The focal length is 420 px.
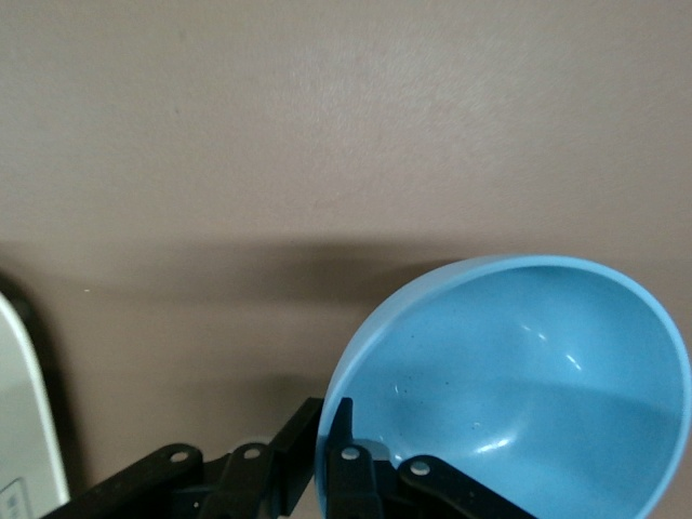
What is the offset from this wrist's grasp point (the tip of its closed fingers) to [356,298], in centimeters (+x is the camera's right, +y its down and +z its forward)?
(1.3, -4.6, 2.7)

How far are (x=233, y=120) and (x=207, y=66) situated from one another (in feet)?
0.081

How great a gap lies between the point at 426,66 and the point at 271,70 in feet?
0.213

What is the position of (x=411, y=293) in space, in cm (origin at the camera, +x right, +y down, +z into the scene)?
(2.2, 1.0, 14.8)

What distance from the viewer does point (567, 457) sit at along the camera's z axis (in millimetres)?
154

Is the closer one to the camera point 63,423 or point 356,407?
point 356,407

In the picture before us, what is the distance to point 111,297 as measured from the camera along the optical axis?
0.666 feet

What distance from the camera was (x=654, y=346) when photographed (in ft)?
0.431

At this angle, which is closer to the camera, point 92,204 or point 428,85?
point 428,85

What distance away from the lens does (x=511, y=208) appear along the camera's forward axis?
0.180 m

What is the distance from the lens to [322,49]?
0.174 metres

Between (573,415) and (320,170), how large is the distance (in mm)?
140

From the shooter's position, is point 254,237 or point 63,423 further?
point 63,423

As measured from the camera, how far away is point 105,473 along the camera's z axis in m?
0.223

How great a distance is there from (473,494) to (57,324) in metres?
0.208

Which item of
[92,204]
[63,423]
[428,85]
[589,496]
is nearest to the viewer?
[589,496]

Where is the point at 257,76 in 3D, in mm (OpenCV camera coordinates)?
(-39, -80, 178)

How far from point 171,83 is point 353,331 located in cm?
13.6

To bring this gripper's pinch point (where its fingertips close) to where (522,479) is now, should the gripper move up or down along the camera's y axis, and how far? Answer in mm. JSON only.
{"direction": "down", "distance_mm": 21}

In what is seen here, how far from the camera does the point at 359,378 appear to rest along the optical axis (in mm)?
164

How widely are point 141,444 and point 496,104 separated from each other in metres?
0.239

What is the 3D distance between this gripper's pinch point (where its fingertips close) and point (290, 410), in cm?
4.6

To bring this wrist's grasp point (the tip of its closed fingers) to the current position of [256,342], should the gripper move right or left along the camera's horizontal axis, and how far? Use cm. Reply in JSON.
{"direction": "left", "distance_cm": 3.4}

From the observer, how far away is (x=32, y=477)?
7.63 inches

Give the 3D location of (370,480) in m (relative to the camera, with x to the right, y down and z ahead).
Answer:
(0.005, 0.054, 0.104)

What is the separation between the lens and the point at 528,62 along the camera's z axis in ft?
0.554

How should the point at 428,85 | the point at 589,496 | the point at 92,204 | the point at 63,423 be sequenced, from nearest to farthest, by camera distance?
the point at 589,496 < the point at 428,85 < the point at 92,204 < the point at 63,423
